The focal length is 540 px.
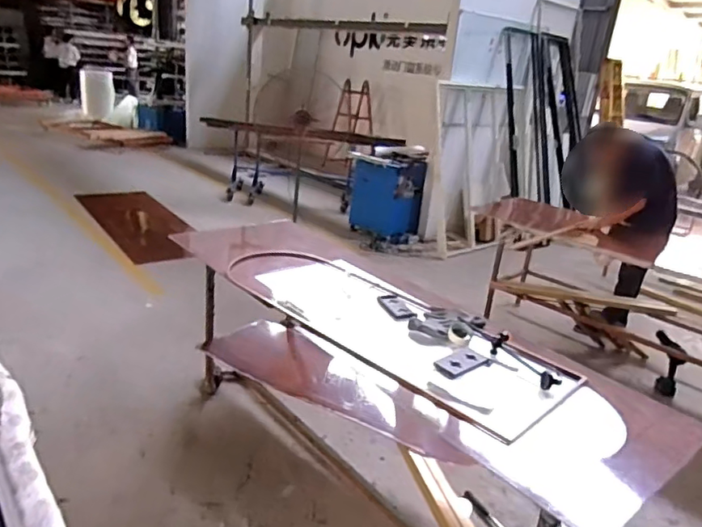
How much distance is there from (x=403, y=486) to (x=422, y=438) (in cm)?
23.9

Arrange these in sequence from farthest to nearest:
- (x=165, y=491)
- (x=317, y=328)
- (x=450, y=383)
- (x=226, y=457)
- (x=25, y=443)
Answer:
(x=226, y=457)
(x=165, y=491)
(x=317, y=328)
(x=450, y=383)
(x=25, y=443)

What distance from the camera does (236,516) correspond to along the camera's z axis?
6.886 ft

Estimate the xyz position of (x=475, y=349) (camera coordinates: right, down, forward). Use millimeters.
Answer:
(424, 294, 1854)

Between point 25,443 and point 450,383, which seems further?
point 450,383

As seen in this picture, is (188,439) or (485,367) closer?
(485,367)

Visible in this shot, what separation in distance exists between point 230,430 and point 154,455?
0.353 m

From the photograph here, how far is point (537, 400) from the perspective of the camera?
1651 mm

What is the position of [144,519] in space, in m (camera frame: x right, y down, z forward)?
(-0.769, 0.952, 2.019)

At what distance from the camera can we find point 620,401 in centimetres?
175.0

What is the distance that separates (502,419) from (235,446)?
1.389m

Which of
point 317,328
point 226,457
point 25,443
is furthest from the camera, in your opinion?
point 226,457

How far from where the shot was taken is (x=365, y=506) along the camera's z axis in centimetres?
216.8

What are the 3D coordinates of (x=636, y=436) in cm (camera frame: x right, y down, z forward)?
(76.3, 46.1, 144.7)

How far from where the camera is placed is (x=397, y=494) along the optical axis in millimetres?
2367

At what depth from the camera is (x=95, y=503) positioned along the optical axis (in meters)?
1.997

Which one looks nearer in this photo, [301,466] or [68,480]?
[68,480]

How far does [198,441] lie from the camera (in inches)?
97.16

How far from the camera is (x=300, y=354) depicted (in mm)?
2916

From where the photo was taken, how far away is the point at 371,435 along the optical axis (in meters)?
2.676

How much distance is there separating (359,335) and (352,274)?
48.7 cm

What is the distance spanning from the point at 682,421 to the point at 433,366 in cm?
71.5

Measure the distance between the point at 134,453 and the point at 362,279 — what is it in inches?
48.47
